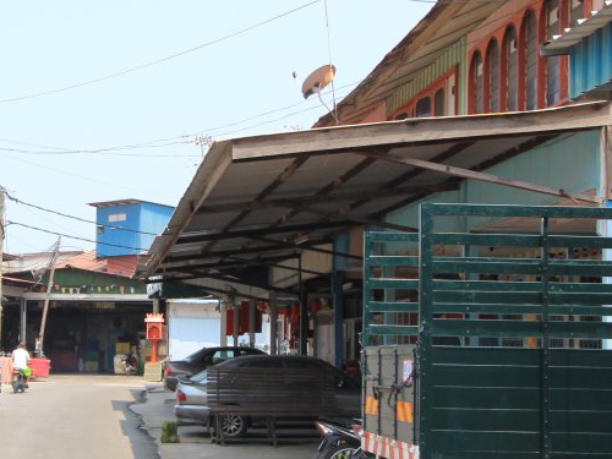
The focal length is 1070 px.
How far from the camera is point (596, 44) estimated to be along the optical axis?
37.1 feet

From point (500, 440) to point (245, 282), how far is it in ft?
68.3

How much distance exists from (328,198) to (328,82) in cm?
525

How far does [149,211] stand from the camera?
60785 mm

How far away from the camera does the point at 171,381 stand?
3122cm

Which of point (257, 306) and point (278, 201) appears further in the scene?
point (257, 306)

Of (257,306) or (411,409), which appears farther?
(257,306)

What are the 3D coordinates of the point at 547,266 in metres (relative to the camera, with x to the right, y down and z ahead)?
(1.81, 0.29, 8.44)

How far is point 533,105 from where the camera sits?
1559 centimetres

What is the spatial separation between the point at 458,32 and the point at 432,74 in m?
2.80

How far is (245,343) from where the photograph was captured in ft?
152

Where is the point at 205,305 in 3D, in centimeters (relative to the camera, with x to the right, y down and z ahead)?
(-526, 396, 5550)

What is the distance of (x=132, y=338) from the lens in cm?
5864

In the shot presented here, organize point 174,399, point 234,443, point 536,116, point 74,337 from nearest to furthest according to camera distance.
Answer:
1. point 536,116
2. point 234,443
3. point 174,399
4. point 74,337

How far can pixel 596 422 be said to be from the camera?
8257mm

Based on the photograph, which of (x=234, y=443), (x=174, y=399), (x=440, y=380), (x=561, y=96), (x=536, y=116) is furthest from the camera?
(x=174, y=399)

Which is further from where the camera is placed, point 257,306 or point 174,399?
point 257,306

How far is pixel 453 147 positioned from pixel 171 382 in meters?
19.5

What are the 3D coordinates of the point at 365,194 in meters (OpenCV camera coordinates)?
(0.89, -0.54, 16.73)

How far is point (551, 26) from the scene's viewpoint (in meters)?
15.0

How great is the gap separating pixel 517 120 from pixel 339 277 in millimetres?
11447

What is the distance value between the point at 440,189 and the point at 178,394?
7.27 m

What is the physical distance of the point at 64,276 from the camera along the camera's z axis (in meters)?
53.7
